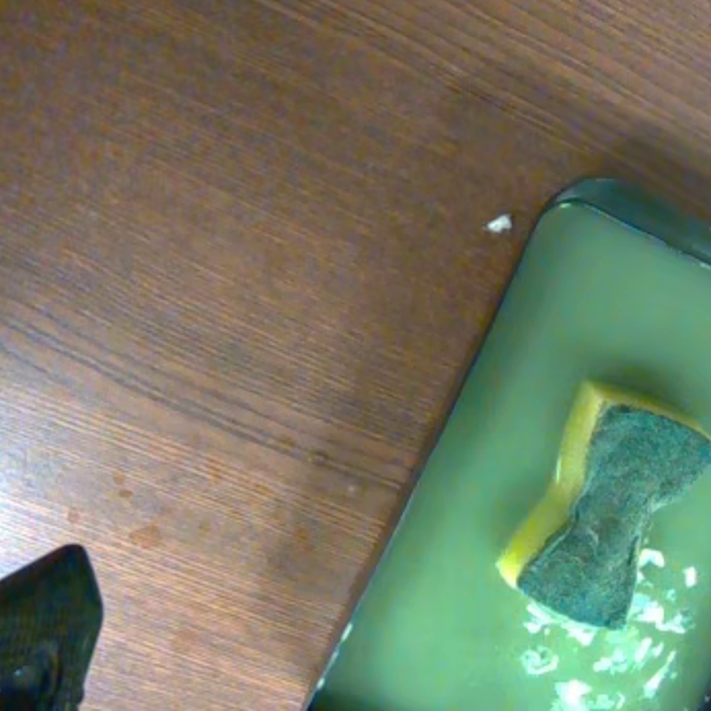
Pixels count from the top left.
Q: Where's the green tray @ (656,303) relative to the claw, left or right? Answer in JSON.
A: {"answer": "right"}
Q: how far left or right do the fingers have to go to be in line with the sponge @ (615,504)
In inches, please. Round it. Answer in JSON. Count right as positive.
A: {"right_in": 3}
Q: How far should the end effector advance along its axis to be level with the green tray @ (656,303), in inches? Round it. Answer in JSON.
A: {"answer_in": 7}
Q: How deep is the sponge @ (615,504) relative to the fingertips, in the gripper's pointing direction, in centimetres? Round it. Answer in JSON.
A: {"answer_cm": 14}
